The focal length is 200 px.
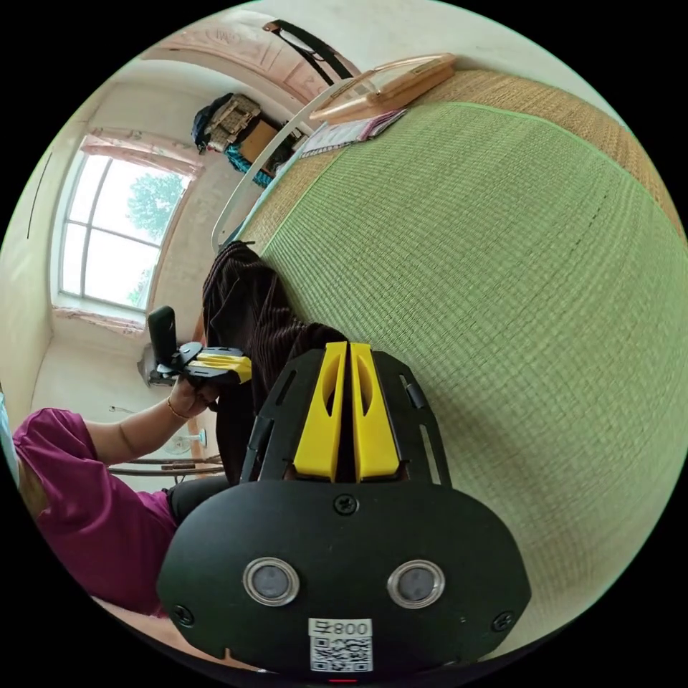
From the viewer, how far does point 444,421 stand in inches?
7.13

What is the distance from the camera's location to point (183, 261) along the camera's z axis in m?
2.680

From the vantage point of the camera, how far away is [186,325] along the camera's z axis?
355.0cm

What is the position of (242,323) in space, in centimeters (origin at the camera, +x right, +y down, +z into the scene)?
(-23.3, -6.0, 41.3)

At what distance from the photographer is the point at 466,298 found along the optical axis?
18.3cm

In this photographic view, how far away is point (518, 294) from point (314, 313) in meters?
0.287

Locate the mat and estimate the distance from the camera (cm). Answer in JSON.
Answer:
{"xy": [502, 272], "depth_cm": 15.9}

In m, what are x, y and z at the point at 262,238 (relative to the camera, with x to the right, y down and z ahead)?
(-0.272, -0.362, 0.560)

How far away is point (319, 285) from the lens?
1.101 feet

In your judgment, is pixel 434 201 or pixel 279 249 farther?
pixel 279 249

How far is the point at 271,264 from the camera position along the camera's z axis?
468 mm

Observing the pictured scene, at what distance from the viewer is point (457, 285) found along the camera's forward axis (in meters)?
0.191

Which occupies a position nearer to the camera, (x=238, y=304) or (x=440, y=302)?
(x=440, y=302)

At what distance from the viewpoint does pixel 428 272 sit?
214mm

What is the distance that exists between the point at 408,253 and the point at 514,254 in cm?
12.8

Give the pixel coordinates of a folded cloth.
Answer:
[355, 132]

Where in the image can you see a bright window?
(115, 229)

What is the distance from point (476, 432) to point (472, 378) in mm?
52

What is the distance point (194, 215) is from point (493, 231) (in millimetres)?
3919

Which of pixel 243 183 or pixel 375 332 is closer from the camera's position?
pixel 375 332
